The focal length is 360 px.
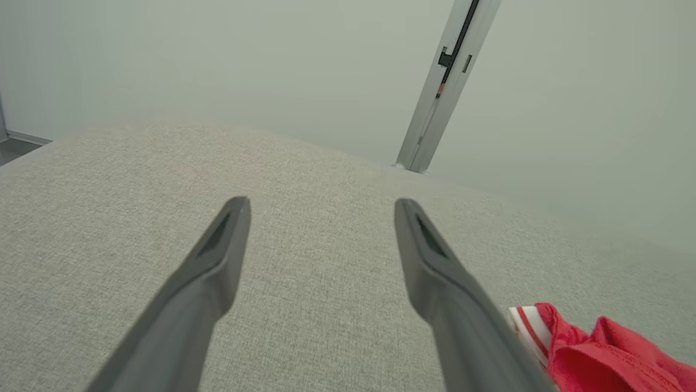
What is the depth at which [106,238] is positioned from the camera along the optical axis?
0.25 m

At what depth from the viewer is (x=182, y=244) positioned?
0.26 metres

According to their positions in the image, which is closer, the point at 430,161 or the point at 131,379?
the point at 131,379

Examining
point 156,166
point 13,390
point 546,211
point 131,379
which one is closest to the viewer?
point 131,379

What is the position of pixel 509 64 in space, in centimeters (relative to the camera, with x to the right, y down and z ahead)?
(31.7, -26.0, 74.0)

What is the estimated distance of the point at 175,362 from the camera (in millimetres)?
60

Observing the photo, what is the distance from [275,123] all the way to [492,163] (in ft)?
1.63

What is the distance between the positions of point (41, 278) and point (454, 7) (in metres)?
0.75

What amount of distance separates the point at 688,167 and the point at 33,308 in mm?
1132

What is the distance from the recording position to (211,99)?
0.79 meters

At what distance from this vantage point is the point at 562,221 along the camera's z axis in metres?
0.49

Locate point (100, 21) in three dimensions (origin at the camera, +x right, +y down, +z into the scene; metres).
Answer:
(-0.528, -0.376, 0.707)

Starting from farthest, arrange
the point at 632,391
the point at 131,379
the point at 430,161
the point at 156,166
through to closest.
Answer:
the point at 430,161
the point at 156,166
the point at 632,391
the point at 131,379

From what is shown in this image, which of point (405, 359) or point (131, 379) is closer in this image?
point (131, 379)

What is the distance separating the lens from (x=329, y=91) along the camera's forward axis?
2.549 ft

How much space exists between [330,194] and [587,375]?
0.815 ft

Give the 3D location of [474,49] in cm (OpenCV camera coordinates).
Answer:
(24.7, -28.7, 72.9)

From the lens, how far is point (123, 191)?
298mm

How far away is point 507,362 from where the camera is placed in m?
0.07

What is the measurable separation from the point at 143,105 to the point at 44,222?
640 mm

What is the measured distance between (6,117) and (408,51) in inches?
39.00

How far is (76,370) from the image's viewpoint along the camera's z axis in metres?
0.17

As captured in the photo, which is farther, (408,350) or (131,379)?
(408,350)
